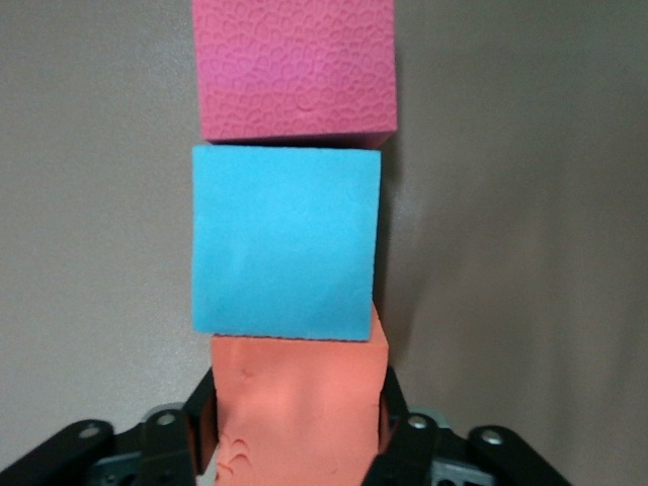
Prompt: Is point [602, 267] or is the red block @ [294, 67] the farther one from the camera?
Response: Point [602, 267].

Prompt: Please tell me whether the light blue block @ [286, 243] or point [546, 277] is farther from the camera.
Response: Point [546, 277].

Prompt: Figure out whether point [185, 34] or point [299, 125] is nearer the camera.
Response: Point [299, 125].

Prompt: Which object has the greater depth, the orange block @ [300, 405] or point [442, 392]?
Response: Point [442, 392].

Prompt: i need the depth for point [389, 241]
[cm] Don't use digits.
Response: Eighteen centimetres.

Prompt: Along the viewing direction, how far away is point [313, 464] in cm? Don't use digits.
Response: Thirteen centimetres.

Prompt: Not the pixel distance, the real one: how far is the orange block @ [300, 405] from the light blue block @ [286, 243] in cm? Don't use digits.
Response: Five centimetres.

